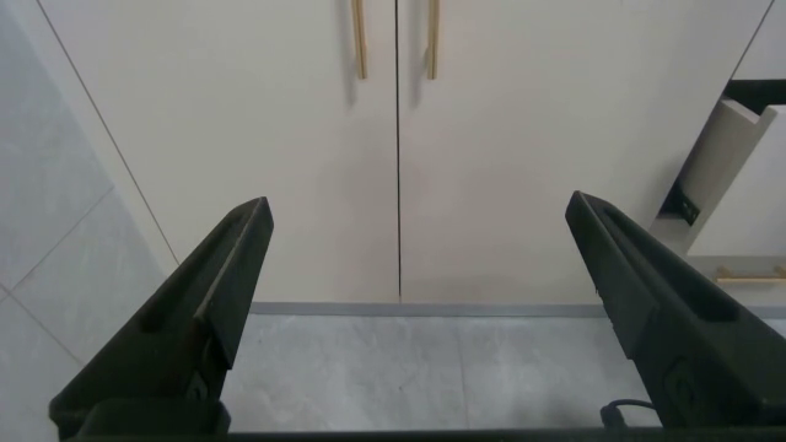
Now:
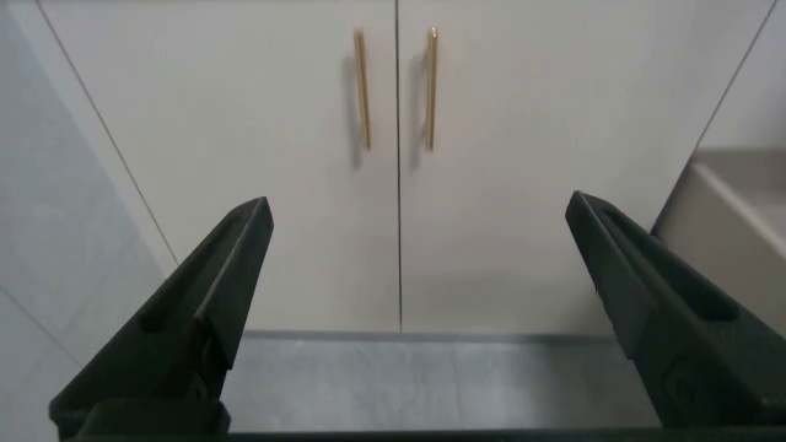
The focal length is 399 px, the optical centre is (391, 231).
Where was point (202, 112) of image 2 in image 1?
[179, 38]
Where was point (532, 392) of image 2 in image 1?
[541, 368]
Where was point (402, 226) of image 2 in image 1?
[401, 177]
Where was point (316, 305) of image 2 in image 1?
[309, 271]
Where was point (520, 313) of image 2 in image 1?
[528, 281]
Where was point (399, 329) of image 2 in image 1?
[398, 301]
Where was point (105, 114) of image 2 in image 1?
[72, 41]
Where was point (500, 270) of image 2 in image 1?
[508, 230]
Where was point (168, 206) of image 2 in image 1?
[146, 154]
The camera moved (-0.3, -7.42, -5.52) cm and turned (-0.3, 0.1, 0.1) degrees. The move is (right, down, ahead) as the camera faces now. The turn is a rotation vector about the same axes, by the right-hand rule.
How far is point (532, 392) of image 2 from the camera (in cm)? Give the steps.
In image 1: (541, 368)
Lens distortion: small
Without the rotation = (541, 368) rotated by (0.3, -0.1, -0.1) degrees = (540, 365)
Parallax in y = 365 - 392 = -27 px
Pixels from centre = 365 - 231 = 134 px
Depth = (focal length × move down - pixels from centre × move ahead) / parallax = (399 × (-7.42) - 134 × (-5.52)) / (-27) = (-2960.58 - (-739.68)) / (-27) = -2220.9 / (-27) = 82.3 cm
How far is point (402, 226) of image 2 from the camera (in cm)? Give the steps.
In image 1: (401, 177)
Lens distortion: small
Without the rotation = (401, 177) rotated by (0.3, -0.1, -0.1) degrees = (400, 175)
Parallax in y = 175 - 226 = -51 px
Pixels from centre = 175 - 231 = -56 px
Depth = (focal length × move down - pixels from centre × move ahead) / parallax = (399 × (-7.42) - (-56) × (-5.52)) / (-51) = (-2960.58 - 309.12) / (-51) = -3269.7 / (-51) = 64.1 cm
